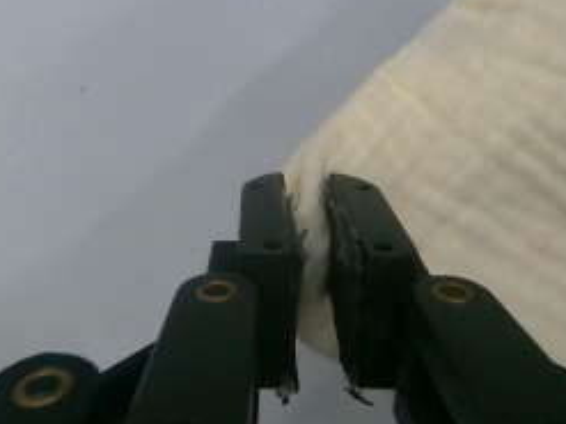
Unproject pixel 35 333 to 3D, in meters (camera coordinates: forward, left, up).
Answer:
(0.186, 0.095, -0.047)

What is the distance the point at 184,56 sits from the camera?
23.2cm

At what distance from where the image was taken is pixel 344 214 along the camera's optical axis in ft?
0.324

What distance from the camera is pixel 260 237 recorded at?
0.295 ft

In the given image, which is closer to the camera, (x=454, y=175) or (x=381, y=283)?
(x=381, y=283)

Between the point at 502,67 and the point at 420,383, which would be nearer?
the point at 420,383

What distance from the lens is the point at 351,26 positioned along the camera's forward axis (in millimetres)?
239

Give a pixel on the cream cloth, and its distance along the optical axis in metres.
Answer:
[530, 147], 0.166 metres

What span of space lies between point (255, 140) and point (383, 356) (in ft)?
0.483

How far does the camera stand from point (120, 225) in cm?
20.3

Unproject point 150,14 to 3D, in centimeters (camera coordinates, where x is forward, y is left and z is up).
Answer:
(23.9, 6.4, 9.4)

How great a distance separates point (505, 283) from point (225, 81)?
0.474ft

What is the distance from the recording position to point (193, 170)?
212 millimetres

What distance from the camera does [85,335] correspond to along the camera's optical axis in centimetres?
18.7

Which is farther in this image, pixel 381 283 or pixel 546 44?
pixel 546 44

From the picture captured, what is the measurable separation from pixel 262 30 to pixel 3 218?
14.2 cm

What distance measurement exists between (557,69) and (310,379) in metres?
0.139

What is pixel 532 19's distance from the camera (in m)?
0.180
